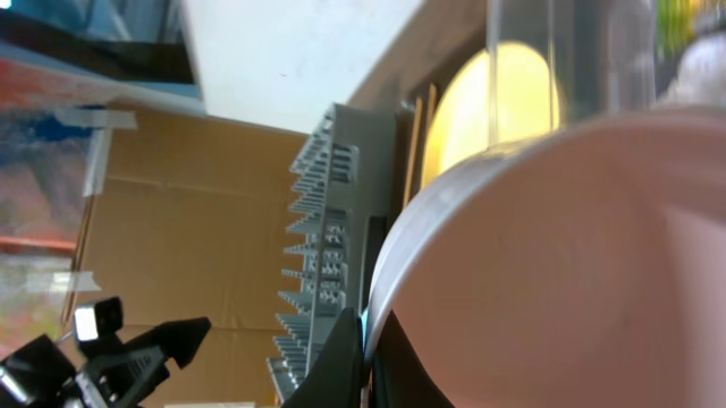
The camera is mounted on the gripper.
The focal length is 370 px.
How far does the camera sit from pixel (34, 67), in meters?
about 0.955 m
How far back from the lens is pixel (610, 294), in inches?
about 4.8 in
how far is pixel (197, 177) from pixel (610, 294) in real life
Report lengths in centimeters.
about 109.8 cm
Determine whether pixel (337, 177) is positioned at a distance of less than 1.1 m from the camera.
yes
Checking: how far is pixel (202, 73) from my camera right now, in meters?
about 0.854 m
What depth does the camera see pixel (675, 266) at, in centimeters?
about 11.4 cm
